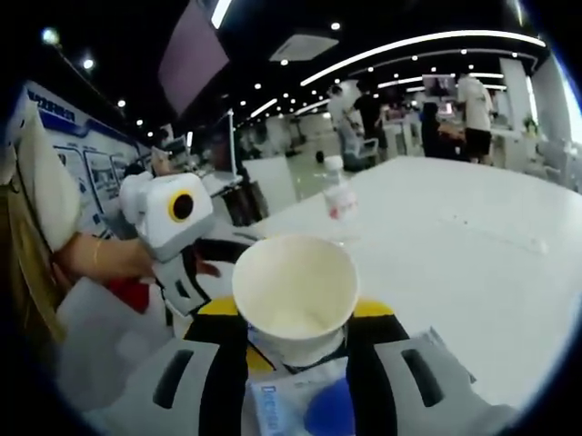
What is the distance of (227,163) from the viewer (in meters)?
0.646

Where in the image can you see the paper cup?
(296, 292)

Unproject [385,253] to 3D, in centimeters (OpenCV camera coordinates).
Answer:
(16.5, 7.2, 32.1)

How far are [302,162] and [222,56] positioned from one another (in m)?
4.553

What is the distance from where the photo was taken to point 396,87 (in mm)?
2459

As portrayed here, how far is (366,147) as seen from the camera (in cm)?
264.3

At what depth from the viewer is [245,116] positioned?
14.400 feet

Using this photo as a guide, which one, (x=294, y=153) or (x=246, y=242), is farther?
(x=294, y=153)

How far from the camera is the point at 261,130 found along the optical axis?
14.901 feet

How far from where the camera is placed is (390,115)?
2791 mm

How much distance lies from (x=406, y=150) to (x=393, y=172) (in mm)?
2928

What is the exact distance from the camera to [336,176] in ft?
1.085

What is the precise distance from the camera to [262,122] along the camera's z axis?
447.7cm

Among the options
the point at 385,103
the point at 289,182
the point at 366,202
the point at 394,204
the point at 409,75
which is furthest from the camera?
the point at 409,75

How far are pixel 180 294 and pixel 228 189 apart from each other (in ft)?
1.716

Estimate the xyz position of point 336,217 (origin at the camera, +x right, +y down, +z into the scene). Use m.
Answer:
(0.076, 0.006, 0.351)

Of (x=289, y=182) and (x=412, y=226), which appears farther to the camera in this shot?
(x=289, y=182)

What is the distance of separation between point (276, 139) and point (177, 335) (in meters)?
4.917
